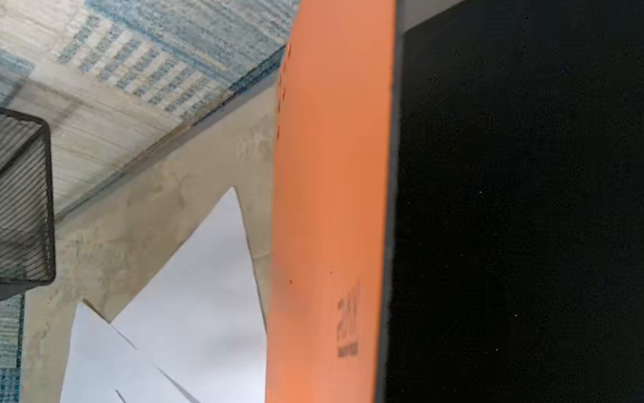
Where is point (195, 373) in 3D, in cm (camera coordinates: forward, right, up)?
(37.8, -9.3, -12.0)

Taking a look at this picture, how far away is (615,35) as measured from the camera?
21.1 centimetres

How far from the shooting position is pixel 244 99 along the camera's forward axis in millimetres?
405

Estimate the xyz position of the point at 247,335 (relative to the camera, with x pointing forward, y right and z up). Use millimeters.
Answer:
(342, -49, -85)

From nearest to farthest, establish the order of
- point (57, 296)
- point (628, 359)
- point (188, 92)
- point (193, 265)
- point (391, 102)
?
point (391, 102), point (628, 359), point (193, 265), point (188, 92), point (57, 296)

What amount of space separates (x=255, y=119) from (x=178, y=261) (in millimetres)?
126

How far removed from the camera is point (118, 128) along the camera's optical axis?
0.50m

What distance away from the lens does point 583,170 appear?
20.6cm

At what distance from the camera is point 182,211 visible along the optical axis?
1.428 feet

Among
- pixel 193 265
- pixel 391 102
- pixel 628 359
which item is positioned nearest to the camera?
pixel 391 102

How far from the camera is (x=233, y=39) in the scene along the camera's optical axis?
0.39 meters

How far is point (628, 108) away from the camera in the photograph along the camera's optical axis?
7.90 inches

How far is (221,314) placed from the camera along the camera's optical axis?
370 mm

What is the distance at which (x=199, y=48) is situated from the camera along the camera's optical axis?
40.0 cm

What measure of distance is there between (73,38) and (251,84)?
0.12 m

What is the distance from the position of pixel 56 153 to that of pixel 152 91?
160 mm

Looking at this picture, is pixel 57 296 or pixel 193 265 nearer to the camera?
pixel 193 265

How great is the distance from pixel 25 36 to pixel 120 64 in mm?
61

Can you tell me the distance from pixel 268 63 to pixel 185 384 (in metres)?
0.23

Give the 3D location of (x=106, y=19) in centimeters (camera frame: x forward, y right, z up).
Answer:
(37.9, -14.0, 10.8)

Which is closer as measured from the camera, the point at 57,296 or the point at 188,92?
the point at 188,92

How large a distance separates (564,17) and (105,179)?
1.608ft
